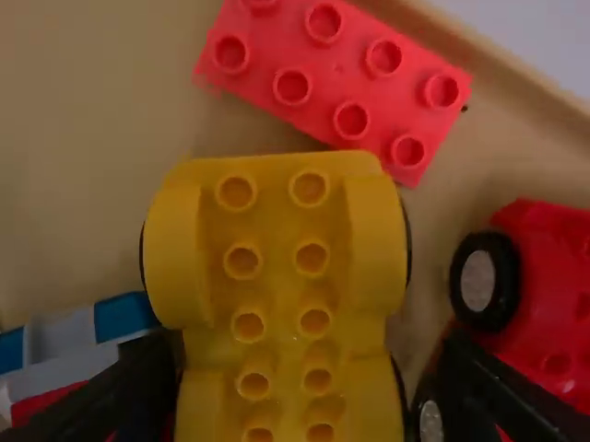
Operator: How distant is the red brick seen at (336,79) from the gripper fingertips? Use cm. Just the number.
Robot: 7.1
